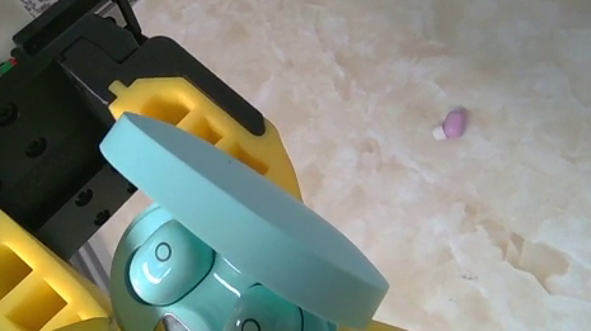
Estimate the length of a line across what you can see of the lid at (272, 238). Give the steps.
Actual span ≈ 5.4 cm
Endpoints: (115, 126), (374, 311)
Span in pixels = sqrt((374 - 115)^2 + (311 - 126)^2) = 318 px
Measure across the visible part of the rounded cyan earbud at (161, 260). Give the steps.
Actual span ≈ 1.5 cm
Endpoints: (145, 243), (191, 290)
Span in pixels = sqrt((191 - 145)^2 + (290 - 243)^2) = 66 px
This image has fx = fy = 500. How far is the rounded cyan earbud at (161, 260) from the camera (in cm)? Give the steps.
Distance from the camera = focal length * actual span / span in pixels = 500 * 1.5 / 66 = 11.4 cm
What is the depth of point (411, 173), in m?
0.406
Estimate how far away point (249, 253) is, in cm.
7.3
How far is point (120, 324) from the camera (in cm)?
11.3
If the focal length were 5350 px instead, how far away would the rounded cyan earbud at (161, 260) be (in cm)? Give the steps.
Distance from the camera = focal length * actual span / span in pixels = 5350 * 1.5 / 66 = 121.6 cm
